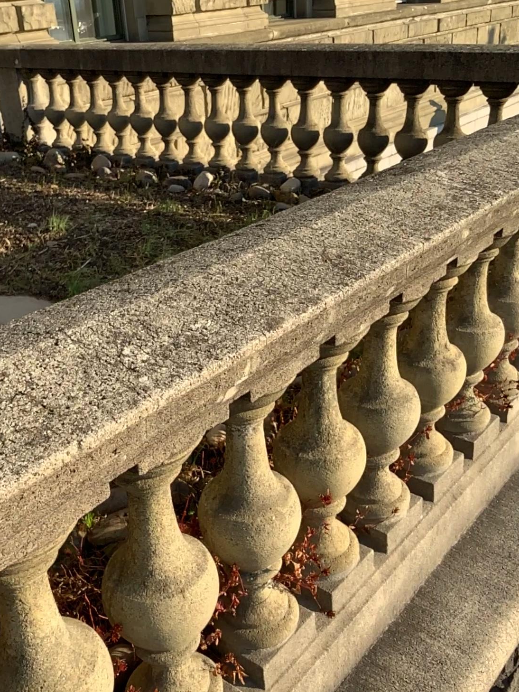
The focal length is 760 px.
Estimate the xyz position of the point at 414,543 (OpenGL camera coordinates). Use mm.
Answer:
(409, -518, -1986)

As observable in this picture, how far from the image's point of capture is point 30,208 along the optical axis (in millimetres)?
4517

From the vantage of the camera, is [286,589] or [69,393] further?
[286,589]

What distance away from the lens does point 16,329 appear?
1.00m

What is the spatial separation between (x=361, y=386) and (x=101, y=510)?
2.35 ft

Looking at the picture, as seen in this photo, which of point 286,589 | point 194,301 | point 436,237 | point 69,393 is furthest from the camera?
point 286,589

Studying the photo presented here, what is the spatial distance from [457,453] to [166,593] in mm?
1214

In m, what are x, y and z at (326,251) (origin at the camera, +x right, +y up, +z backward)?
(0.11, 0.16, -1.28)

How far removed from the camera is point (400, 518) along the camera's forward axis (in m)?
1.93

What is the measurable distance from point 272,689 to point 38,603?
0.70 meters

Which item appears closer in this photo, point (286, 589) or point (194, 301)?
point (194, 301)

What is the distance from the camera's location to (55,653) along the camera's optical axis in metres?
1.07

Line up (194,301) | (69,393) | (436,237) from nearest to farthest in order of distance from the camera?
(69,393) < (194,301) < (436,237)

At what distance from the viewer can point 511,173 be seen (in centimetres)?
176

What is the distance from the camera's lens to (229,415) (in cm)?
134

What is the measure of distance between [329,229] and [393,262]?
4.9 inches

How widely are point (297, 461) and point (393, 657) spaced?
605mm

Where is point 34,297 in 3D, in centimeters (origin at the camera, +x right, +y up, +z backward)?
(-98, 21, -328)

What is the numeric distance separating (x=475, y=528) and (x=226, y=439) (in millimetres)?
1185

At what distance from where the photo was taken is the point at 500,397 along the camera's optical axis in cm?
240

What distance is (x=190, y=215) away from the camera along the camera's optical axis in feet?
13.8

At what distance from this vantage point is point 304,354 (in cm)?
128
